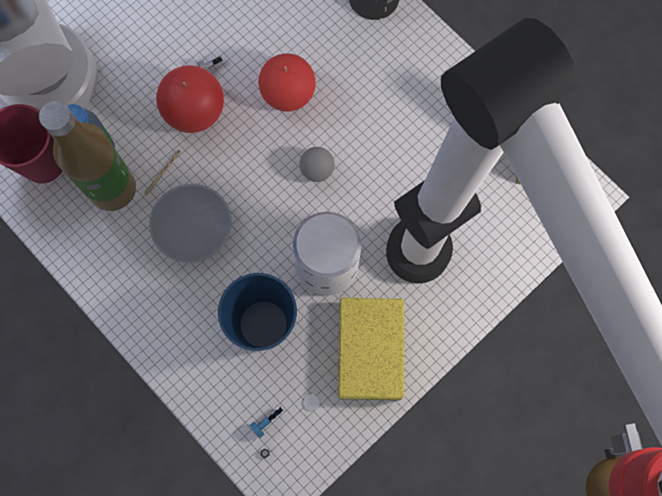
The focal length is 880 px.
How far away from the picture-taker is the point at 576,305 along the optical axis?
182.9 cm

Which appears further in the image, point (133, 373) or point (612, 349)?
point (133, 373)

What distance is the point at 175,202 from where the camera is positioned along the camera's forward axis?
1062 millimetres

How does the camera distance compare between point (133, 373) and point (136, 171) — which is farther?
point (133, 373)

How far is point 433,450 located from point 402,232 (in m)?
0.85

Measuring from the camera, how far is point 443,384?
1790mm

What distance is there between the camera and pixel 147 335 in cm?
103.1

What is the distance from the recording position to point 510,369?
179.8 centimetres

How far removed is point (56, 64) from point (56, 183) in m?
0.16

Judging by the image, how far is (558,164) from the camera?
1.822 feet

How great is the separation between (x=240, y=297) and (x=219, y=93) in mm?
248

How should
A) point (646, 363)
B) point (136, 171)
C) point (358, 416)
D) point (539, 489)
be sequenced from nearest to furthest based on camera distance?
point (646, 363), point (358, 416), point (136, 171), point (539, 489)

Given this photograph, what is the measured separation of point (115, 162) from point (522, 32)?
559 mm

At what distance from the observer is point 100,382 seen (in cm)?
178.9

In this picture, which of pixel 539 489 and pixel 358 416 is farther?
pixel 539 489

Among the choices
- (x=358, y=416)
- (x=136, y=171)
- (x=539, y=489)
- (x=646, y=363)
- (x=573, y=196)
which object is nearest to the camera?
(x=573, y=196)

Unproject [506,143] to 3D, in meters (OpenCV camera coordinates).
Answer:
(0.112, -0.067, 0.562)

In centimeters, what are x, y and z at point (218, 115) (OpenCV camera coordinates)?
(-13.6, -16.0, 105.5)

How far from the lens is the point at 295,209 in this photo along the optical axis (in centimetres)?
106.8

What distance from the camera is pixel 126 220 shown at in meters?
1.06

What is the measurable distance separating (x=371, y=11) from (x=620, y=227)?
60.6cm

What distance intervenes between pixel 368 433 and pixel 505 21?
126.7cm

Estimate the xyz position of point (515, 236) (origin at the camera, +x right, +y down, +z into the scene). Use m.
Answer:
(0.224, -0.014, 1.061)
